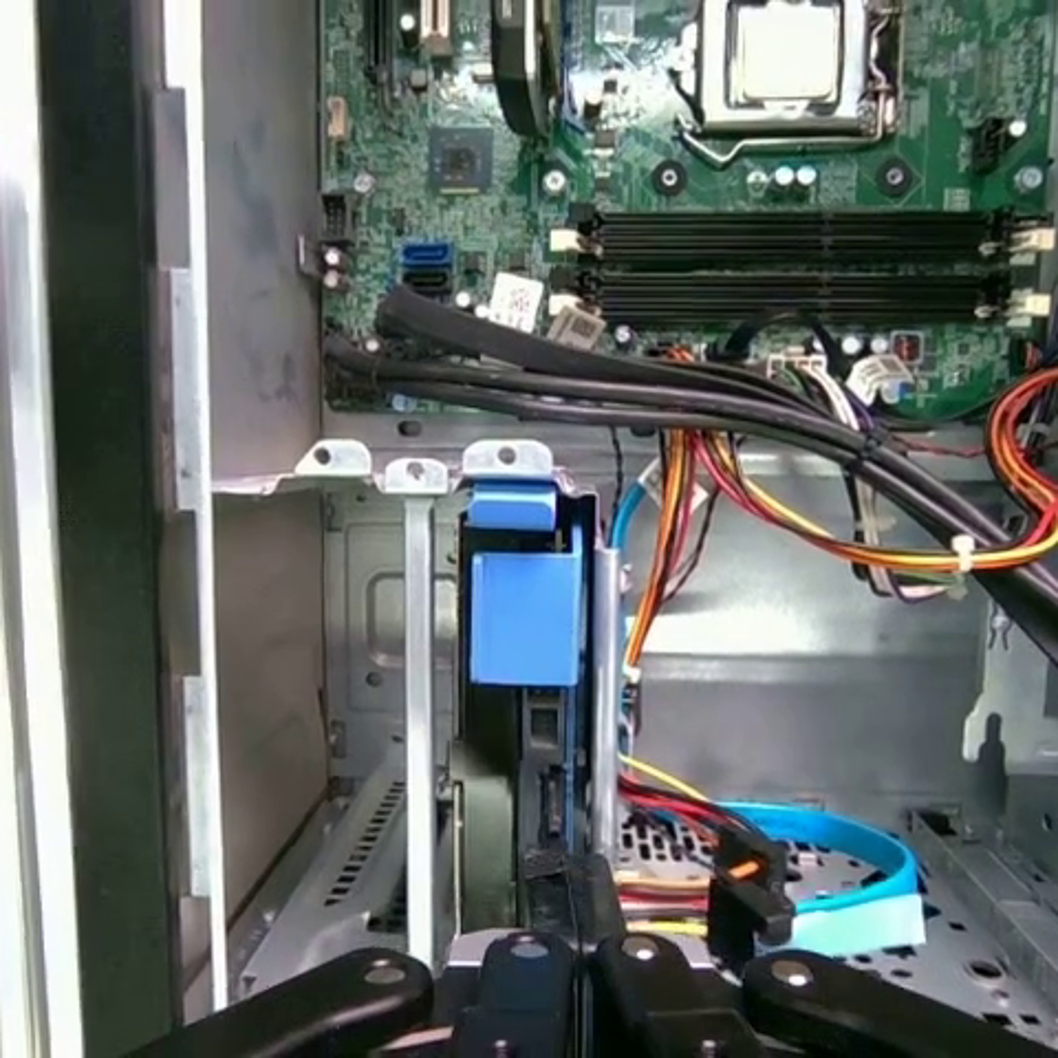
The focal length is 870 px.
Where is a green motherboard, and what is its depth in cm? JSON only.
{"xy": [424, 159], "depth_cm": 29.9}
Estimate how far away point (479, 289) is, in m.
0.302
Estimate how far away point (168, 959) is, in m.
0.166
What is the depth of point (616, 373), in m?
0.235
